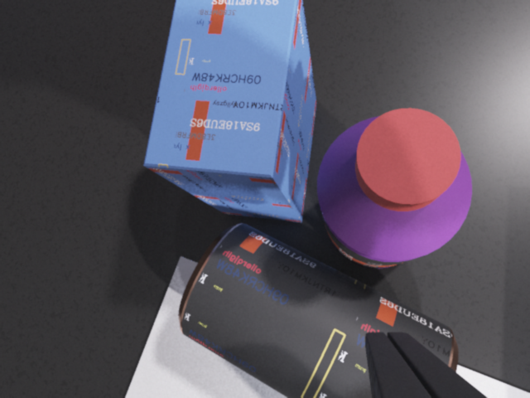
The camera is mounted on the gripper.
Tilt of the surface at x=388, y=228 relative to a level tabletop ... 58 deg
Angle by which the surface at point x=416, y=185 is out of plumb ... 90 deg
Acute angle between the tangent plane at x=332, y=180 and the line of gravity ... 32 deg
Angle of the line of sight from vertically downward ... 15 deg
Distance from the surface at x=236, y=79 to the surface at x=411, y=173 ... 7 cm
